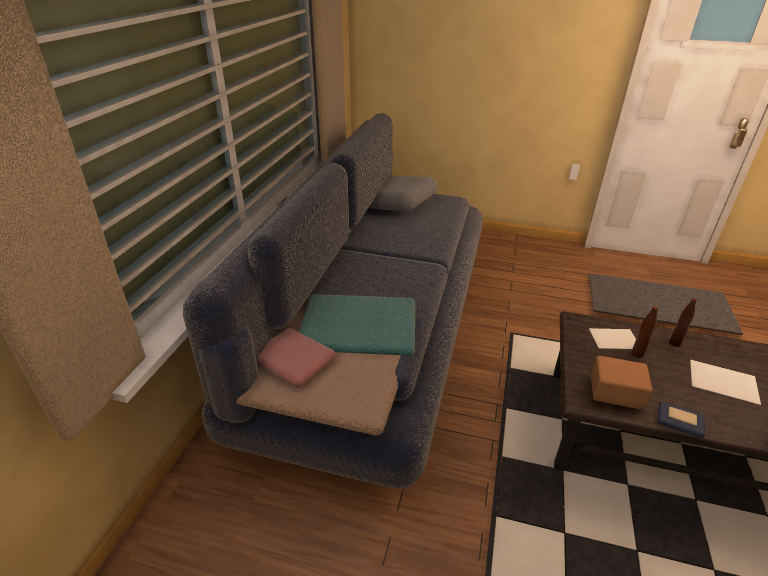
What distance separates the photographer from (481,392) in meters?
2.950

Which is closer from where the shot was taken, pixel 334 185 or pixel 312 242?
pixel 312 242

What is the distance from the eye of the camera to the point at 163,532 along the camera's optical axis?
2.240 meters

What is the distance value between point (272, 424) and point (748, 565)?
2.092 meters

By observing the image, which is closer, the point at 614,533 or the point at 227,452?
the point at 614,533

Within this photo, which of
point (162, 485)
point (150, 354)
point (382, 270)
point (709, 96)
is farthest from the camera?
point (709, 96)

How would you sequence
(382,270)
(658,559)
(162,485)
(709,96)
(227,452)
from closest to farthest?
(658,559)
(162,485)
(227,452)
(382,270)
(709,96)

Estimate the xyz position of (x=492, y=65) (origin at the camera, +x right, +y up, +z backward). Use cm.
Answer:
(82.9, 170.1, -388.3)

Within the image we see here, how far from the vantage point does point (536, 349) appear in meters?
3.242

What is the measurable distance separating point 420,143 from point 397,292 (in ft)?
6.934

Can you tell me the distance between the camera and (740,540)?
2.224 meters

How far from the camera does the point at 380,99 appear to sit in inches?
167.34

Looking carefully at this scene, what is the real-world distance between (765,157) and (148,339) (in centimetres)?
428.5

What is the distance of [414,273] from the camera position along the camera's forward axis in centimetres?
284.7

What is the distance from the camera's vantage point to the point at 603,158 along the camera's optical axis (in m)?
4.043

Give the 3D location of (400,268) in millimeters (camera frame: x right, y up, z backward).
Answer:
(94, 111, -2888)

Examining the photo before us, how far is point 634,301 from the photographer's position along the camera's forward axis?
3.656 meters

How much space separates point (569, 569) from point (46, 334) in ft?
7.019

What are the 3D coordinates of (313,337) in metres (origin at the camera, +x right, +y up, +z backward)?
(-0.324, -0.228, -2.338)

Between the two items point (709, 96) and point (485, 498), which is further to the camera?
point (709, 96)

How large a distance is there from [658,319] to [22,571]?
3.662 metres

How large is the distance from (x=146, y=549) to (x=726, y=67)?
14.401 ft

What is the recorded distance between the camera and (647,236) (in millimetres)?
4178
